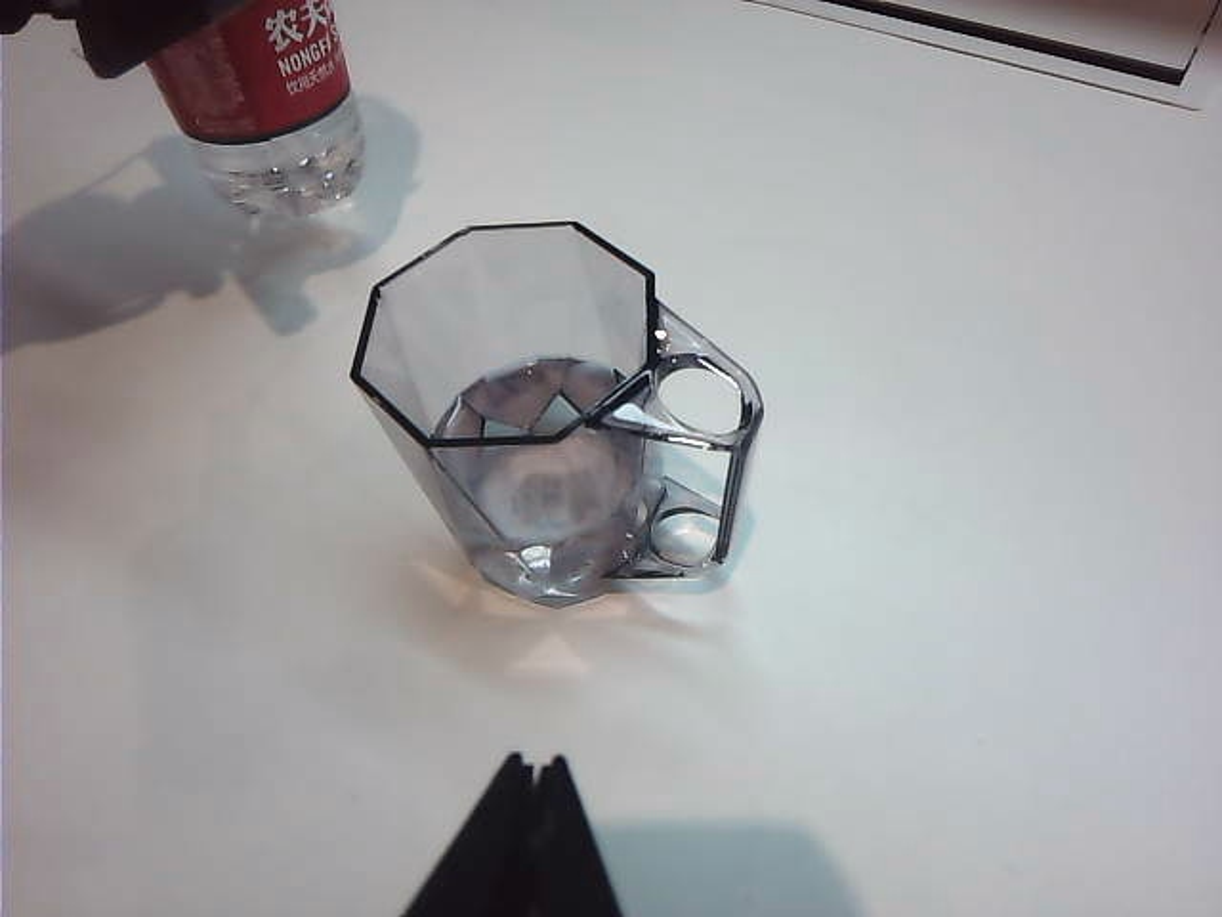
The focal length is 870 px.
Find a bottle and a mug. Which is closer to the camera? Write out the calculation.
Bottle: at (256, 90), depth: about 30.7 cm
Mug: at (520, 354), depth: about 27.5 cm
Compare the depths: 27.5 < 30.7
Answer: mug
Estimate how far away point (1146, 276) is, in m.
0.35
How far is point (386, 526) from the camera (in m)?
0.31
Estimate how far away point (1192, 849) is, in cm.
23.2
